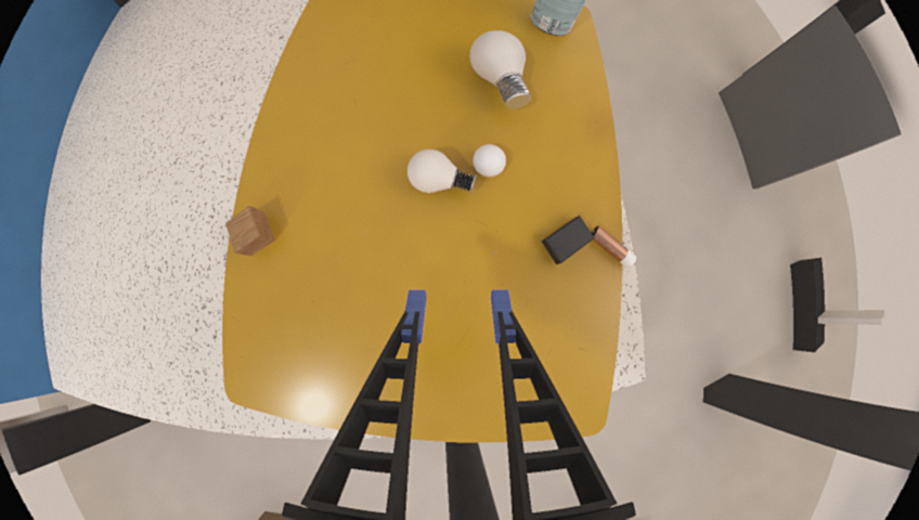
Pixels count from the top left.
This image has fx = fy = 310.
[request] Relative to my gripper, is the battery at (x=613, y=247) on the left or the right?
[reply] Right
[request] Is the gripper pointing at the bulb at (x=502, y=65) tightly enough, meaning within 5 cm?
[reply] Nope
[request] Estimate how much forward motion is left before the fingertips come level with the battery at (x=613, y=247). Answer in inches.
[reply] About 3.5 in
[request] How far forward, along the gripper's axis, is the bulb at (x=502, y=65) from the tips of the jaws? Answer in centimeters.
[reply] About 16.9 cm
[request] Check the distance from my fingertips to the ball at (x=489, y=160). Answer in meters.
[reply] About 0.128 m
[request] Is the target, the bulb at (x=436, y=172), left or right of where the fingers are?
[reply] Left
